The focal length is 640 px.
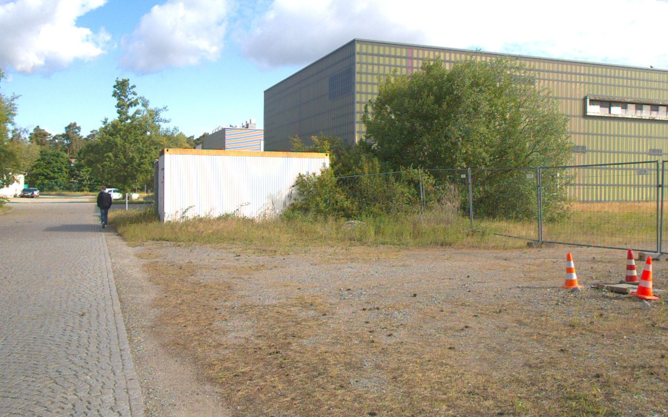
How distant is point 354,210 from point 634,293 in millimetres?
14708

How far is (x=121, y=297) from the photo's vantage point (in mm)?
8999

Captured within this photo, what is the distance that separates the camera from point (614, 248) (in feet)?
50.0

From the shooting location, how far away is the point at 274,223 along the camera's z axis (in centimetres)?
2126

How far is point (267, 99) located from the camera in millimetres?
59772

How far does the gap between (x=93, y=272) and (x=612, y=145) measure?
143ft

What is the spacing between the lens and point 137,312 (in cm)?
796

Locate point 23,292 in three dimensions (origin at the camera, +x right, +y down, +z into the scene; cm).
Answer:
(-459, 119, 951)

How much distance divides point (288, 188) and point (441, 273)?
12932 millimetres

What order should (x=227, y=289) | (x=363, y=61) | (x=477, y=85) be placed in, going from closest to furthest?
(x=227, y=289)
(x=477, y=85)
(x=363, y=61)

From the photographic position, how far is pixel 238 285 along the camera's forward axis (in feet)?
33.7

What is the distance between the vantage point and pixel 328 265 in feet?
41.7

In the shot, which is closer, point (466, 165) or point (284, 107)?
point (466, 165)

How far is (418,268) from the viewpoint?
12033mm

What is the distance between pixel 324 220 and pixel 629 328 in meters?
16.1

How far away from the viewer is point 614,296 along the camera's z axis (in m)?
8.50

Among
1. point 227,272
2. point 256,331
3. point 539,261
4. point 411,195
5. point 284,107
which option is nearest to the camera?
point 256,331

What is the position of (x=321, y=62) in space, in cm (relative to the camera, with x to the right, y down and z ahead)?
(-88, -1000, 4557)

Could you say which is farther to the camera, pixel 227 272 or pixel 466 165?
pixel 466 165

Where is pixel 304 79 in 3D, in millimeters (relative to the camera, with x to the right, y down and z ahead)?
(-2291, -9555, 49247)

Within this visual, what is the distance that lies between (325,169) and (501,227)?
692 centimetres

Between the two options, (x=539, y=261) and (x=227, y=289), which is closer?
(x=227, y=289)

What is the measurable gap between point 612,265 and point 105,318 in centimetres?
902
